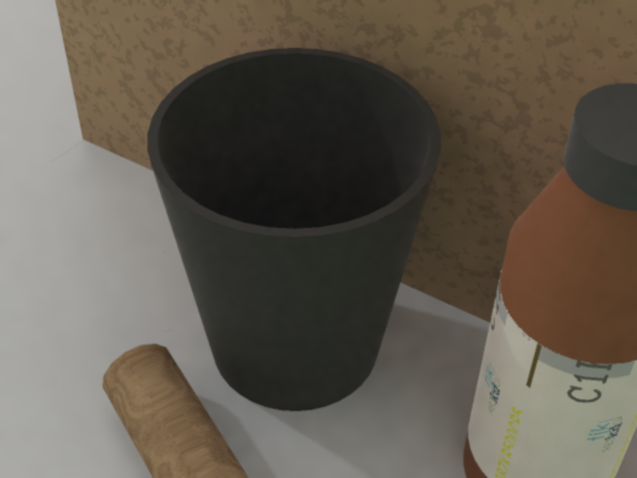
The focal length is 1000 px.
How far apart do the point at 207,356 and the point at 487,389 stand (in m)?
0.111

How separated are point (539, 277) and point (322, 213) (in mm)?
125

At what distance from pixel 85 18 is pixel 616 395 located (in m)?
0.243

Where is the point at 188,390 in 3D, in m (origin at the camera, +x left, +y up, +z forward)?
(0.041, -0.048, 0.319)

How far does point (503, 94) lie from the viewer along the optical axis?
0.300 m

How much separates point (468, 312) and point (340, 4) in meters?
0.125

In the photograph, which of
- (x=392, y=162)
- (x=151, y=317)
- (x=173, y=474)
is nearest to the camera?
(x=173, y=474)

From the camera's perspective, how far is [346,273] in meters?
0.280

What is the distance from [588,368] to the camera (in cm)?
25.1

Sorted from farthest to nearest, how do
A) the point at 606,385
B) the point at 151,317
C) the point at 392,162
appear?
the point at 151,317
the point at 392,162
the point at 606,385

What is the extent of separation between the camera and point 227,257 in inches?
10.87

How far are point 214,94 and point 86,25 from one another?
98 mm

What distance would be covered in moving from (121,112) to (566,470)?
0.750ft

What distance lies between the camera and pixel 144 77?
0.388m

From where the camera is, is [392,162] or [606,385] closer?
[606,385]

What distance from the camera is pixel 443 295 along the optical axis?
0.372 metres

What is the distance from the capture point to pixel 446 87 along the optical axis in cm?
31.1

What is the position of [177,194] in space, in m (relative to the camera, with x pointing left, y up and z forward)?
(0.038, 0.012, 0.272)

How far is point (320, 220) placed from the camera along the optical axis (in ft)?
1.174

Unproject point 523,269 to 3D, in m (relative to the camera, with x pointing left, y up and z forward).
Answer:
(-0.051, -0.008, 0.248)

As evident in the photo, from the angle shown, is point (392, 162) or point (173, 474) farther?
point (392, 162)

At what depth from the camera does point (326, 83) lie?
32.4 centimetres
